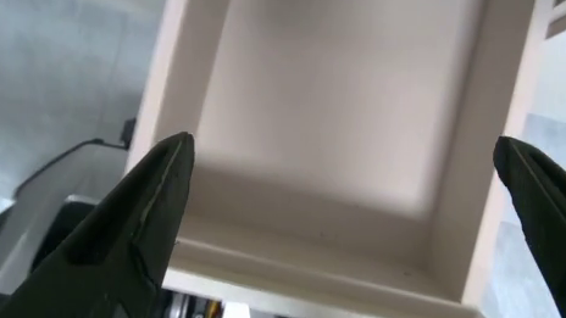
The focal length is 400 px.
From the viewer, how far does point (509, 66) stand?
1.296 ft

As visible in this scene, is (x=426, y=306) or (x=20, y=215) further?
(x=20, y=215)

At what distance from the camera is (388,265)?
1.569 feet

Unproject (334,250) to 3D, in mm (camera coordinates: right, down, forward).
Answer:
(67, 116, 504)

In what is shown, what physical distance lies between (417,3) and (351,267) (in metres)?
0.355

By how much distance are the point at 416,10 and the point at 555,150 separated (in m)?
0.562

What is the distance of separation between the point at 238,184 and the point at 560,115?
700 millimetres

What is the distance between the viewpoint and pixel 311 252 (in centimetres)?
45.8

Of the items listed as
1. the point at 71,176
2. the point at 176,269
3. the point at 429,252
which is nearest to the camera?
the point at 176,269

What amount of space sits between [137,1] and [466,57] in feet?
1.692

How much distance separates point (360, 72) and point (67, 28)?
2.395ft

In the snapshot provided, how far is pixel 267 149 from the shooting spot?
52.0 cm

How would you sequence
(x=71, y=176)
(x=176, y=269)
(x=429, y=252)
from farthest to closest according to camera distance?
(x=71, y=176) → (x=429, y=252) → (x=176, y=269)

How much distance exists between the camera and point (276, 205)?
519 mm

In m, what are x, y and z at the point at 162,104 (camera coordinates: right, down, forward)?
(-0.114, -0.053, 0.393)

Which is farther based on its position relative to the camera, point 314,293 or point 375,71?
point 375,71

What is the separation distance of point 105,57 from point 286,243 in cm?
67.6

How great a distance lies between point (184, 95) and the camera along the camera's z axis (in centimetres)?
44.6

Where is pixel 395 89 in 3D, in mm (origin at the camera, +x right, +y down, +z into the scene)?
(150, -92, 517)

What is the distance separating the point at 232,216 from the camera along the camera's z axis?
0.521m

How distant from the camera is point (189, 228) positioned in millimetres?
441

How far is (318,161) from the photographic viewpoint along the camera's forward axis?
0.517 metres
